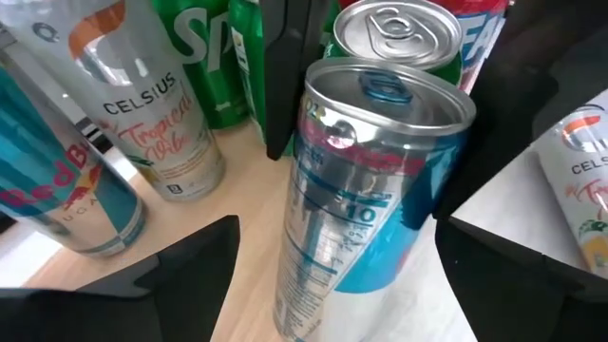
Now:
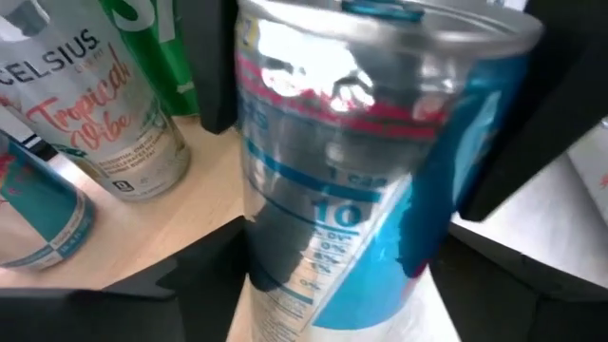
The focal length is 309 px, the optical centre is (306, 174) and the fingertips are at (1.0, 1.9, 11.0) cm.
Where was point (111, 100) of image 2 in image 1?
[178, 122]
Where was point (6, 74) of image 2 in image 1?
[115, 107]
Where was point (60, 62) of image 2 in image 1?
[151, 97]
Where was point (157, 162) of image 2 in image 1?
[202, 170]
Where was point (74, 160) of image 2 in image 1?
[140, 167]
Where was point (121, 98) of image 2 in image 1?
[184, 121]
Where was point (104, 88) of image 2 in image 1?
[175, 114]
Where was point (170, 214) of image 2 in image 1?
[210, 212]
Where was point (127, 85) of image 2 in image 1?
[189, 111]
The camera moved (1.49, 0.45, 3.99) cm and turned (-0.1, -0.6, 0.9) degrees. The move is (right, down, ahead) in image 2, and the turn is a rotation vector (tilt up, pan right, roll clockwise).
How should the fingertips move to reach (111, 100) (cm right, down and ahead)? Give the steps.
Match in image 1: (178, 122)
Lens distortion: small
Without the rotation = (178, 122) rotated by (0.1, 0.6, -0.9) degrees = (181, 124)
Shift in x = 181 − 111 = 70 px
Pixels from centre = 181 − 306 = -125 px
Depth = (focal length × move right − pixels from centre × move ahead) ÷ shift = (309 × 1.49 − (-125) × 3.99) ÷ 70 = (460.41 − (-498.75)) ÷ 70 = 959.16 ÷ 70 = 13.7 cm
Right of the camera ≈ -8.8 cm
Down from the camera ≈ -3.3 cm
From the fingertips = (right, down, depth) − fingertips = (-8.8, -3.3, 13.7) − (1.0, 1.9, 11.0) = (-9.8, -5.2, 2.7) cm
Is that point where the fingertips would close? no
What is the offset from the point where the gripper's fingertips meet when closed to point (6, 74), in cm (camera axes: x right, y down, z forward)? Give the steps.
Match in image 1: (115, 107)
Lens distortion: small
Without the rotation = (115, 107) rotated by (0.1, 0.6, -0.9) degrees = (118, 110)
Shift in x = 118 − 6 = 112 px
Pixels from centre = 118 − 306 = -188 px
Depth = (focal length × move right − pixels from centre × move ahead) ÷ shift = (309 × 1.49 − (-188) × 3.99) ÷ 112 = (460.41 − (-750.12)) ÷ 112 = 1210.53 ÷ 112 = 10.8 cm
Right of the camera = (x − centre x) × depth ÷ focal length = (6 − 306) × 10.8 ÷ 309 = -10.5 cm
Down from the camera = (y − centre y) × depth ÷ focal length = (74 − 174) × 10.8 ÷ 309 = -3.5 cm
From the fingertips = (right, down, depth) − fingertips = (-10.5, -3.5, 10.8) − (1.0, 1.9, 11.0) = (-11.5, -5.4, -0.2) cm
Is that point where the fingertips would close? no
